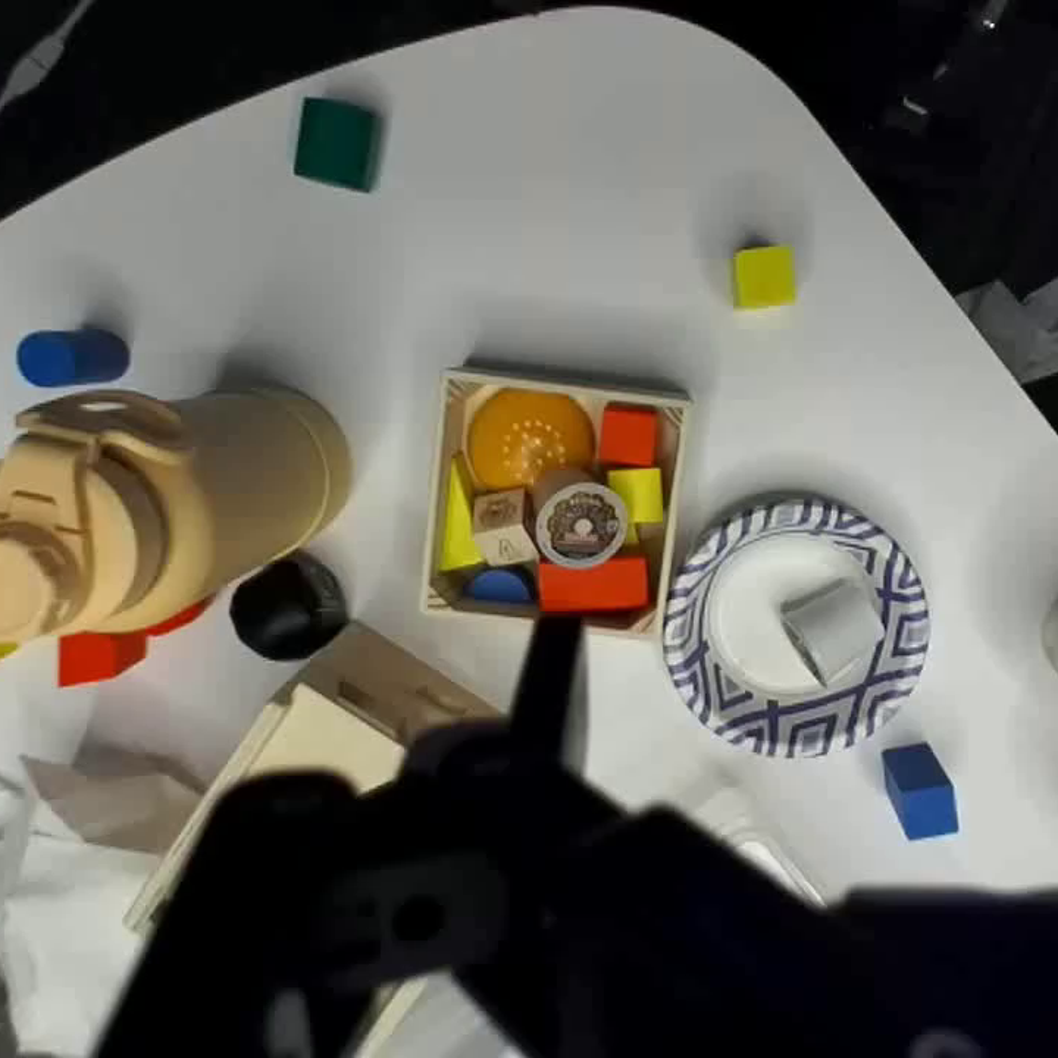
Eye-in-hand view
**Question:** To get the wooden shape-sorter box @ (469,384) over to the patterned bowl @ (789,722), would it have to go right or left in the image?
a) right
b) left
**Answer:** a) right

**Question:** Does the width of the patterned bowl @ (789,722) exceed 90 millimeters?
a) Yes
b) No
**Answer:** a) Yes

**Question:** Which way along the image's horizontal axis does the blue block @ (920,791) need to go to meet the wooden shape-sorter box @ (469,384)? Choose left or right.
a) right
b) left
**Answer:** b) left

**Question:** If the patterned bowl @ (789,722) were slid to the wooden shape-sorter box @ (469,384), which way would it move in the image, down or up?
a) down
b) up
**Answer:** b) up

